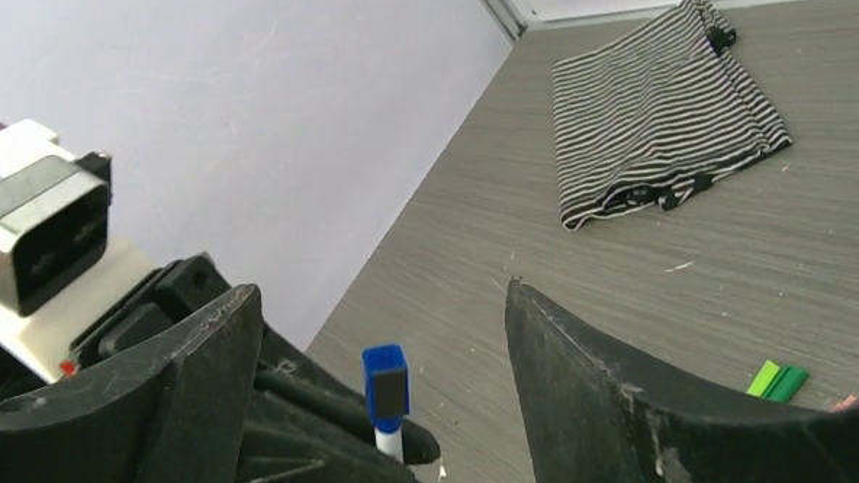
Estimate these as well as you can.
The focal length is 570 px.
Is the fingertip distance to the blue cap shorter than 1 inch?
Nope
